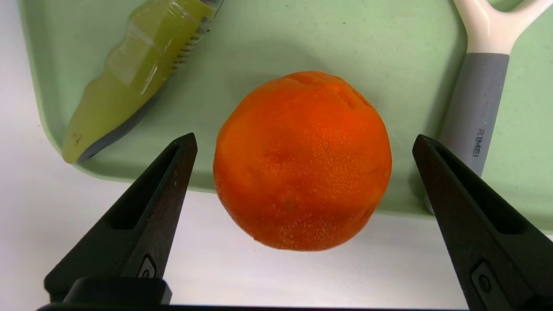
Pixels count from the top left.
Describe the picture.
A round orange fruit sits between two black gripper fingers, above a green tray holding a yellow-green handled tool and a white and grey handled one.
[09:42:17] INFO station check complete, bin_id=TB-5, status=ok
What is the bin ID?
TB-5
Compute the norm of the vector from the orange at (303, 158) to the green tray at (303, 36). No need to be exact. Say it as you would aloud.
three inches
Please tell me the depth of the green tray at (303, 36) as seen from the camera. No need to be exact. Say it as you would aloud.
six inches
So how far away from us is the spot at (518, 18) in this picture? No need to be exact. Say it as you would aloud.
five inches
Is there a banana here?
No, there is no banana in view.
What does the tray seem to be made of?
It seems to be made of plastic.
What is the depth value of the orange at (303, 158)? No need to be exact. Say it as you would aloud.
four inches
